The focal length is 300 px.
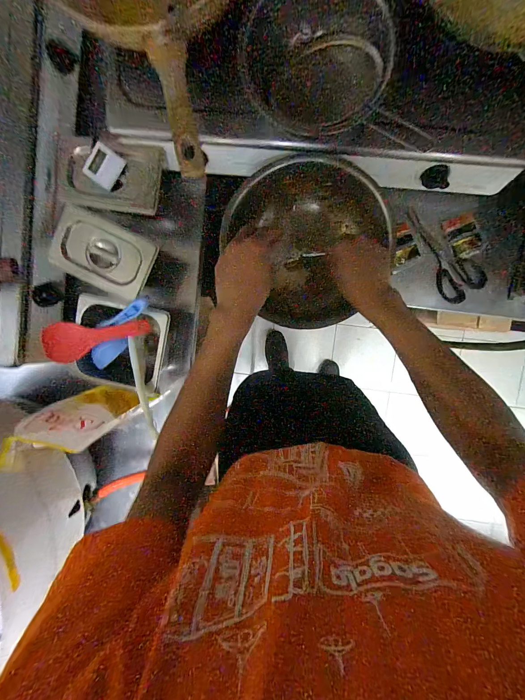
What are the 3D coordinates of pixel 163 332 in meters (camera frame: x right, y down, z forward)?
(-0.179, -0.031, 0.552)

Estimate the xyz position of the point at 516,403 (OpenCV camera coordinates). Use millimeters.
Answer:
(1156, 245, 1382)

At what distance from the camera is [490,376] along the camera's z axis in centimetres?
142.6

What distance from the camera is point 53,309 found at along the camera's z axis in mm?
635

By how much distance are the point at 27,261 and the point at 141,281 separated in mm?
217

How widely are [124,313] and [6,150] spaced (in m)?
0.321

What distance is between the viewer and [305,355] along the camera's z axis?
4.650 feet

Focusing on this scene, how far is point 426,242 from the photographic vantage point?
595 mm

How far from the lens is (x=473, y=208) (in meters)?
0.564

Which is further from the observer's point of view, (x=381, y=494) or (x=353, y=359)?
(x=353, y=359)

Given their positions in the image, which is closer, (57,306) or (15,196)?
(15,196)

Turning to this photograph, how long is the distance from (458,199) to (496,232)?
0.096 meters

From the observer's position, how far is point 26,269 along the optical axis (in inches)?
22.11

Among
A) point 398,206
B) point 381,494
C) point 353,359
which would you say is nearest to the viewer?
point 381,494

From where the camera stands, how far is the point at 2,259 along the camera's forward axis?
524mm

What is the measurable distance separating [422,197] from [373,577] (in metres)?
0.612

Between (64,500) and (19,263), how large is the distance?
16.66 inches

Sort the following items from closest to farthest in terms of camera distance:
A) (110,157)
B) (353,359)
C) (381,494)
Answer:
(381,494) → (110,157) → (353,359)

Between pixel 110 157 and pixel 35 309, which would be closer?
pixel 110 157

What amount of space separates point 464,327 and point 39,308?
116.6 centimetres

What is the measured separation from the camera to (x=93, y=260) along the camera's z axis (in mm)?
539

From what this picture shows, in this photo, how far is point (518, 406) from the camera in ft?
4.553

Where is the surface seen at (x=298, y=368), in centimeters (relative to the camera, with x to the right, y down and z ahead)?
(16.6, 8.4, 141.8)
